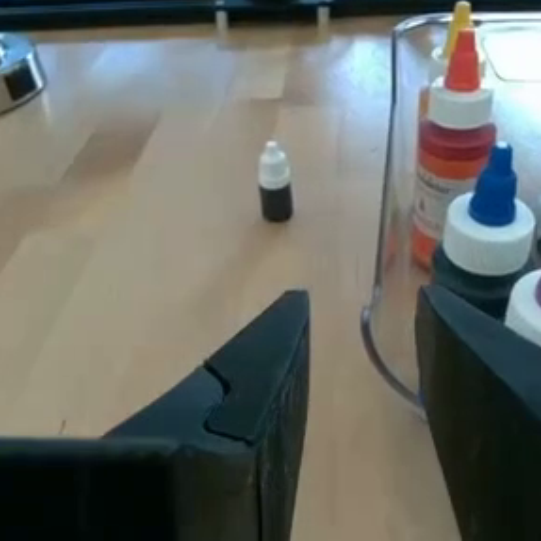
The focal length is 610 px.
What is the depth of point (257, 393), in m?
0.07
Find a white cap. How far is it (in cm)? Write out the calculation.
Location: (274, 161)
Endpoints: (274, 142), (274, 189)
Size in pixels = 189 - 142 = 47 px
Physical size ≈ 2.7 cm
Depth = focal length × physical size / size in pixels = 610 × 2.7 / 47 = 35.0 cm
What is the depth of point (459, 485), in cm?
8.3
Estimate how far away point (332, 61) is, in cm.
56.5
